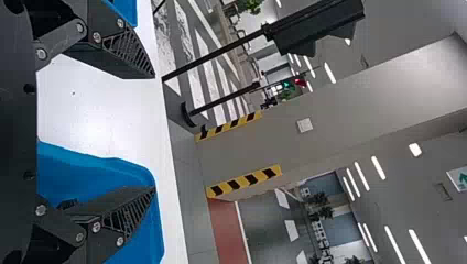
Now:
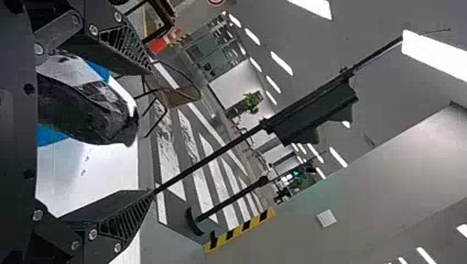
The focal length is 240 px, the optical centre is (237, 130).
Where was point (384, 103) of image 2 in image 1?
[392, 24]
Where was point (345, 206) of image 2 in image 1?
[323, 117]
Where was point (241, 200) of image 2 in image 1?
[230, 102]
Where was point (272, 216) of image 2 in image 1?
[259, 117]
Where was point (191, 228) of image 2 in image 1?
[185, 120]
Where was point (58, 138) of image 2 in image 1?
hidden
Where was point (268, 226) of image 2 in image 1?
[253, 125]
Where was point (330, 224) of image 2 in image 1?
[307, 131]
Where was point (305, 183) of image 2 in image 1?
[293, 94]
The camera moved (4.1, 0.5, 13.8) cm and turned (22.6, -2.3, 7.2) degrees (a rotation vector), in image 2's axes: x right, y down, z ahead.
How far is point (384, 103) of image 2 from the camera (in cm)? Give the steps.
Same point in image 1: (392, 24)
Lens distortion: small
With the camera's turn undone = (392, 24) rotated by (-22.6, 2.3, -7.2) degrees = (382, 106)
Parallax in y = 106 - 103 = 3 px, too small to triangulate
Estimated depth ≈ 328.3 cm
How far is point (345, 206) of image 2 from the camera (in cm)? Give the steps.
Same point in image 1: (323, 117)
Lens distortion: small
With the camera's turn undone = (323, 117) rotated by (-22.6, 2.3, -7.2) degrees = (343, 203)
Parallax in y = 203 - 206 = -3 px, too small to triangulate
Estimated depth ≈ 202.3 cm
